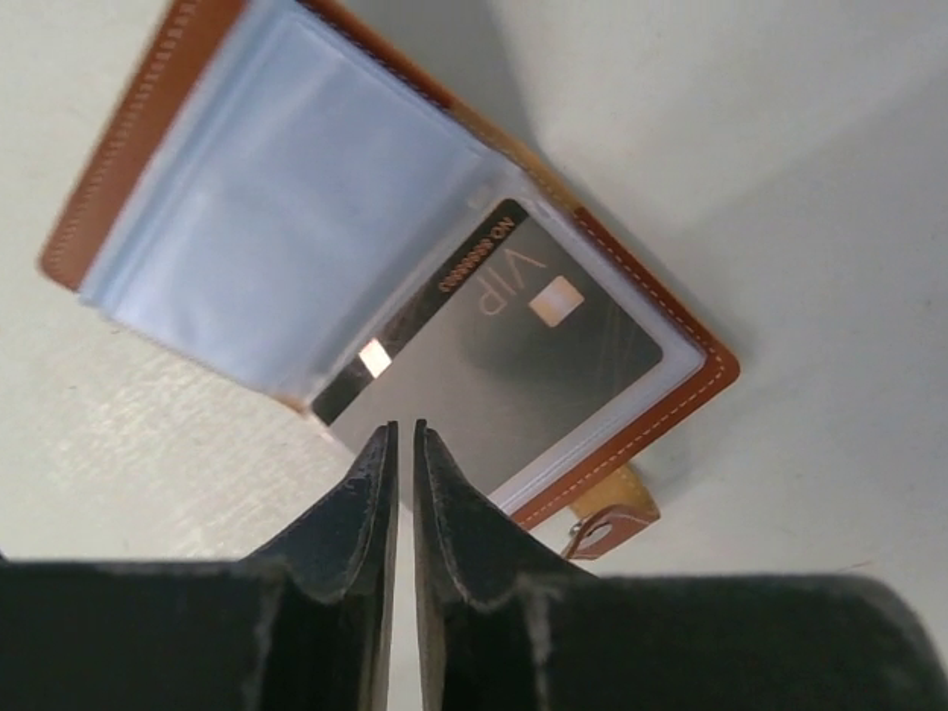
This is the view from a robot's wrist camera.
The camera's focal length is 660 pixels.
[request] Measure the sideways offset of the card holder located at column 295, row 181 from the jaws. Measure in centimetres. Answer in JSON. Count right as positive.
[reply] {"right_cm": -2.4}
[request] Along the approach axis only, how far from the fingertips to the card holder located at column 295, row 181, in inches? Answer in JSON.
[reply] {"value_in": 1.7}
